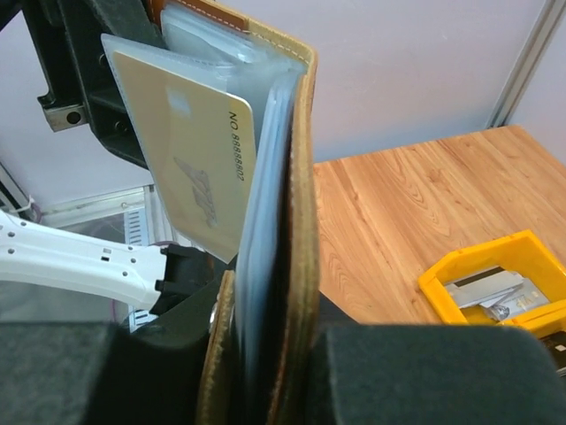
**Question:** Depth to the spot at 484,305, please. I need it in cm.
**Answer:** 53.9 cm

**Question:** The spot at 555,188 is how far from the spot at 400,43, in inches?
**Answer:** 16.2 in

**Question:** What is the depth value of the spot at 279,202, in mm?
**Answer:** 77 mm

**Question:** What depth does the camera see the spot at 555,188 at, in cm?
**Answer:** 73.3 cm

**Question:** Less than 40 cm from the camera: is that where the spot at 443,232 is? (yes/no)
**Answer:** no

